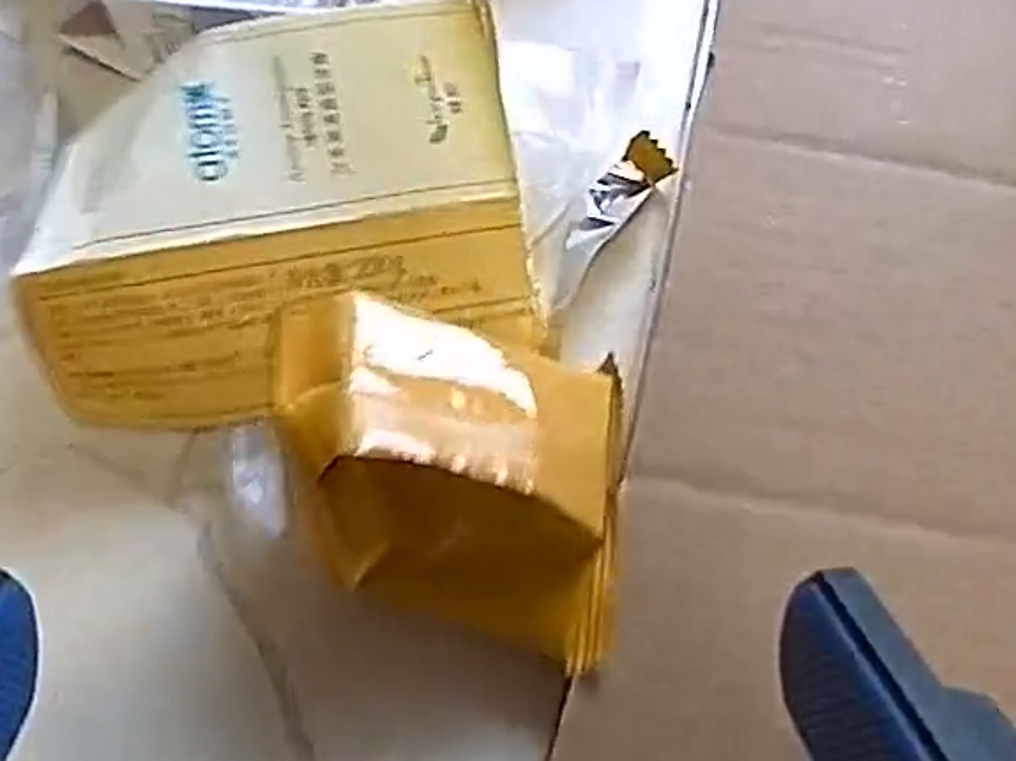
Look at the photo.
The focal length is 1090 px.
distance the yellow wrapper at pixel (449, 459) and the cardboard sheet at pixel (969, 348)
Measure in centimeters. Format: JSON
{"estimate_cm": 11.7}
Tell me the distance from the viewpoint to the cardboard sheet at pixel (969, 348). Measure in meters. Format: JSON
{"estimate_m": 0.208}
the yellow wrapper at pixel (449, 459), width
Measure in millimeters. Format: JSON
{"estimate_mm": 62}
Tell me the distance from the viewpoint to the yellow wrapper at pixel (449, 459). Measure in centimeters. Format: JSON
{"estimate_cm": 17.7}
